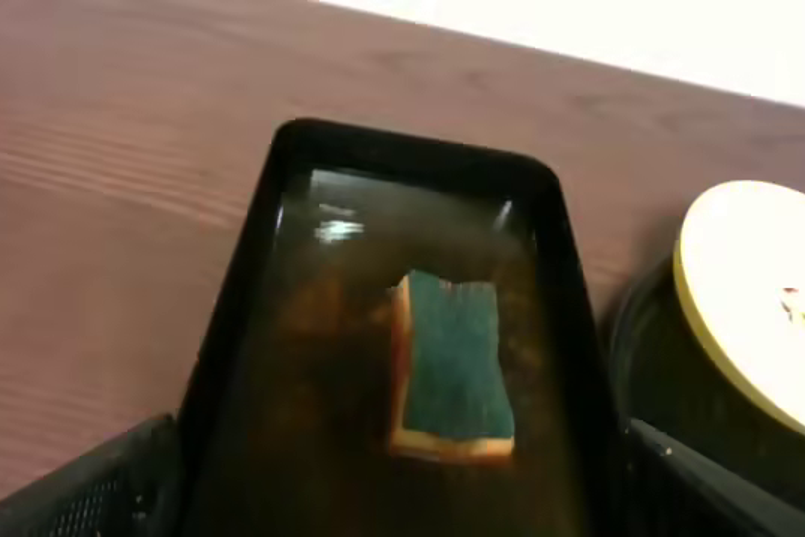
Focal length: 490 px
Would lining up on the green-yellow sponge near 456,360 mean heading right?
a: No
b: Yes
b
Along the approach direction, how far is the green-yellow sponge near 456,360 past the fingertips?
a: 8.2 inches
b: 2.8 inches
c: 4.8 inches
c
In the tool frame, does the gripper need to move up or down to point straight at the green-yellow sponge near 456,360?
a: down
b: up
a
